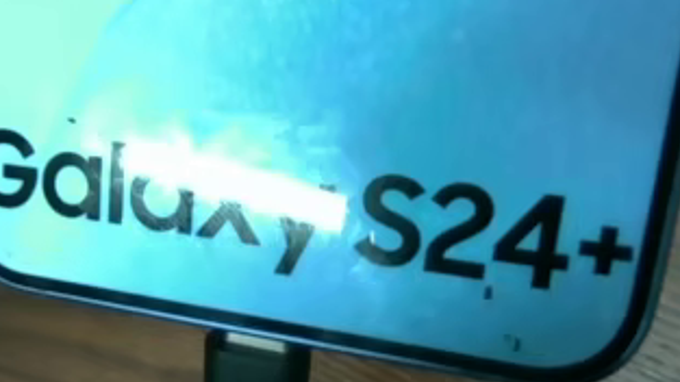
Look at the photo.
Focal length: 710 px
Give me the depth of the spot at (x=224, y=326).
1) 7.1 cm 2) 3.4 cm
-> 1
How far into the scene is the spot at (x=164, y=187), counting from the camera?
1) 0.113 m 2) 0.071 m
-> 2
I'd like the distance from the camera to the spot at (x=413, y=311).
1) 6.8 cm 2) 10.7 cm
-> 1
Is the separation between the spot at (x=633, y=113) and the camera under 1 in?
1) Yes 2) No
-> 2
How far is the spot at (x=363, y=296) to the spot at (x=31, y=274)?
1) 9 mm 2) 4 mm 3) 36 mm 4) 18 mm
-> 3
